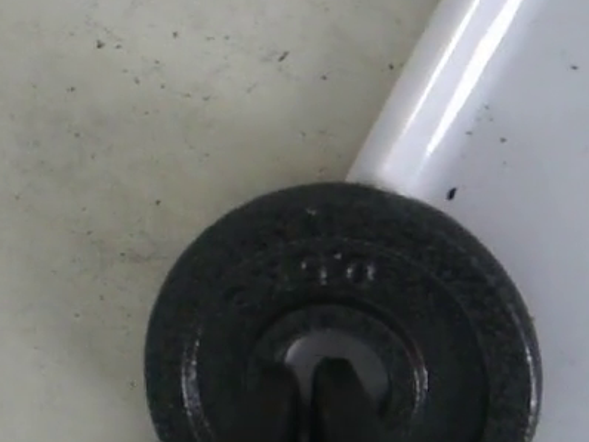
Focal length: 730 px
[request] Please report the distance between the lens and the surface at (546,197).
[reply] 16.9 centimeters.
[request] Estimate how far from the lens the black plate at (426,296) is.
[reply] 16.2 centimeters.
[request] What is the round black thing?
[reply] It looks like a weight plate with a hole in the middle.
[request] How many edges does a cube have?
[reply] A cube has twelve edges.
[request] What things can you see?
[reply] I can see a round black disc with a center hole, a glossy white raised edge, a pale surface with dark specks, and dark gripper tips.
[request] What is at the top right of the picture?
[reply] It is a smooth, glossy white object with a raised, rounded edge.
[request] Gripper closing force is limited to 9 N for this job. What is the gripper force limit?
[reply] 9 N.
